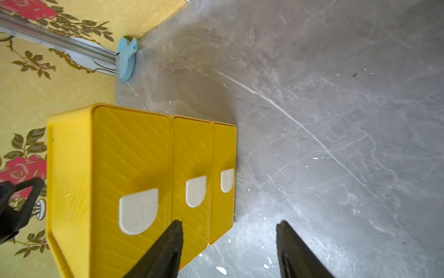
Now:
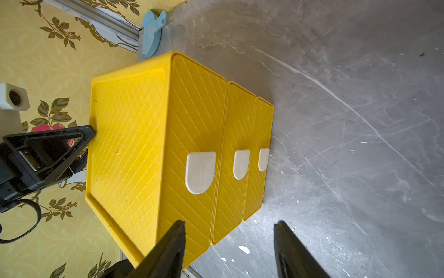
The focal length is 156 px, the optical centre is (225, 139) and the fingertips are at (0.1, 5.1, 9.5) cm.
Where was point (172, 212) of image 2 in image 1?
[109, 255]
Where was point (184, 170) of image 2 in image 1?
[118, 214]
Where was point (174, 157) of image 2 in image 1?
[107, 202]
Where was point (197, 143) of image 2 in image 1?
[135, 183]
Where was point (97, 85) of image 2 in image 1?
[52, 125]
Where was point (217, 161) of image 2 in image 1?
[164, 195]
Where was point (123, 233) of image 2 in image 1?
[72, 277]
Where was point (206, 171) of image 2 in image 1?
[146, 209]
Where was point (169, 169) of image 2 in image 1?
[100, 215]
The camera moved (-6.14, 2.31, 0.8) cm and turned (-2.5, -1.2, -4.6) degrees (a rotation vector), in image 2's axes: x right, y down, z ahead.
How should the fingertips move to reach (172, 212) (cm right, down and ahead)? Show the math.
Match in image 1: (109, 255)
Lens distortion: small
Corrected for the turn = (109, 255) rotated by (2.5, 1.2, 4.6) degrees = (109, 234)
Shift in x = 109 − 172 = -63 px
Pixels from centre = 109 − 225 = -116 px
Depth = (focal length × move right − pixels from centre × move ahead) ÷ shift = (156 × (-6.14) − (-116) × 0.8) ÷ (-63) = (-957.84 − (-92.8)) ÷ (-63) = -865.04 ÷ (-63) = 13.7 cm
Right of the camera ≈ -4.7 cm
Down from the camera ≈ 5.9 cm
Offset = (right, down, depth) − fingertips = (-4.7, 5.9, 13.7) − (0.1, 5.1, 9.5) = (-4.8, 0.8, 4.2) cm
Is that point where the fingertips would close? no
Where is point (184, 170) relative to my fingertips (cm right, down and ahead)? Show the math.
Match in image 1: (118, 214)
Lens distortion: small
Corrected for the turn = (118, 214) rotated by (2.5, 1.2, 4.6) degrees = (119, 196)
Shift in x = 119 − 184 = -65 px
Pixels from centre = 119 − 225 = -106 px
Depth = (focal length × move right − pixels from centre × move ahead) ÷ shift = (156 × (-6.14) − (-106) × 0.8) ÷ (-65) = (-957.84 − (-84.8)) ÷ (-65) = -873.04 ÷ (-65) = 13.4 cm
Right of the camera ≈ -3.5 cm
Down from the camera ≈ 2.5 cm
Offset = (right, down, depth) − fingertips = (-3.5, 2.5, 13.4) − (0.1, 5.1, 9.5) = (-3.6, -2.6, 3.9) cm
Is that point where the fingertips would close? no
